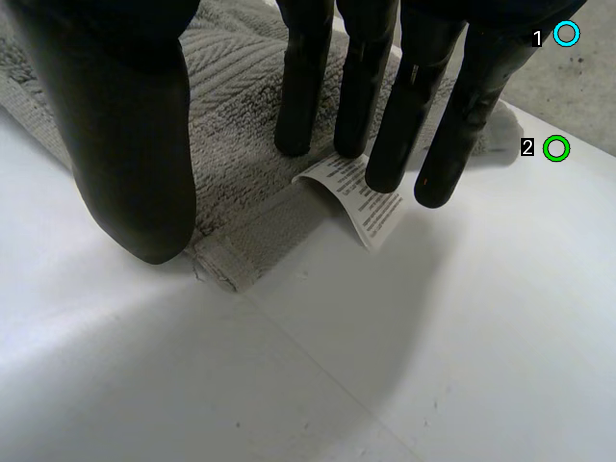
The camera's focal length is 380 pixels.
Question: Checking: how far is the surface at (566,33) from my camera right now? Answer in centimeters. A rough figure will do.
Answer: I'd estimate 46 centimetres.

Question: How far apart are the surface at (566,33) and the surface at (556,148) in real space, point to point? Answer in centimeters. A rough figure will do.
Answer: Approximately 17 centimetres.

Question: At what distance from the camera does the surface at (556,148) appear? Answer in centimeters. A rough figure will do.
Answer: The depth is 41 centimetres.

